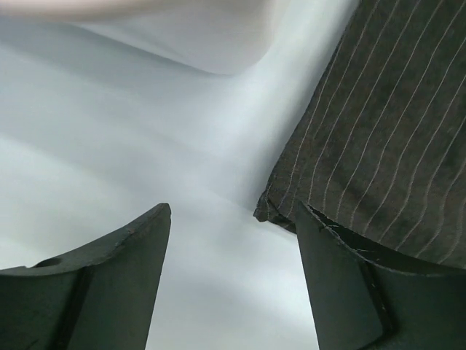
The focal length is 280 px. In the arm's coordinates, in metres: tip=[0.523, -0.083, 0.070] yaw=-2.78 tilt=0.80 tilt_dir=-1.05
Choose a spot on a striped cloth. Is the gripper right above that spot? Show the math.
Striped cloth: pixel (374, 153)
Spot straight below the gripper: (245, 194)
Offset right in the image ~ 0.086 m
Offset up in the image ~ 0.029 m
Image right, in the arm's axes = (cos(yaw), sin(yaw)) = (cos(-2.78), sin(-2.78)) = (-0.935, -0.354)
Image up, in the arm's axes = (-sin(yaw), cos(yaw)) = (0.354, -0.935)
Move = offset right * image right + offset up * image up = 0.086 * (-0.935, -0.354) + 0.029 * (0.354, -0.935) = (-0.070, -0.058) m
Goal = tip + move = (0.523, -0.083) + (-0.070, -0.058) = (0.453, -0.141) m
Length of the move = sqrt((-0.070)**2 + (-0.058)**2) = 0.091 m
Lined up (within 0.02 m)? 0.091 >= 0.02, so no
